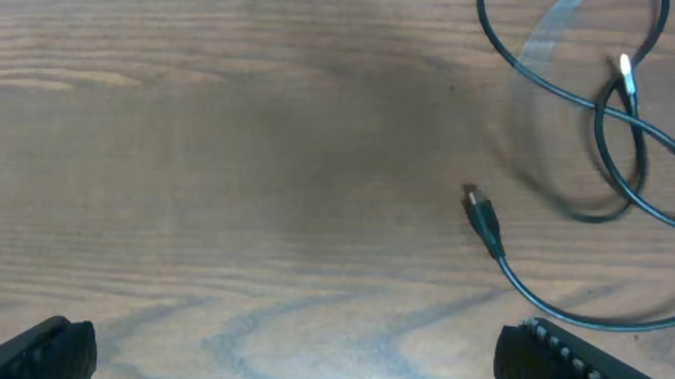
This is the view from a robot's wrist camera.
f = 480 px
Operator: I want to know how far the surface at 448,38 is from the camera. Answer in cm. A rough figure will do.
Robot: 41 centimeters
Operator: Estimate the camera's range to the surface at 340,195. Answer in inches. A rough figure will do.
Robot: 15 inches
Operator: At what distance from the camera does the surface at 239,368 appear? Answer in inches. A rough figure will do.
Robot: 13 inches
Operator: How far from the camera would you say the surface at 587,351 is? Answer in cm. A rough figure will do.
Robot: 8 centimeters
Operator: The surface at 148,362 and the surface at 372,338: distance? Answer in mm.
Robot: 162 millimeters
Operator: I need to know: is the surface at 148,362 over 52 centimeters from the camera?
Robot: Nope
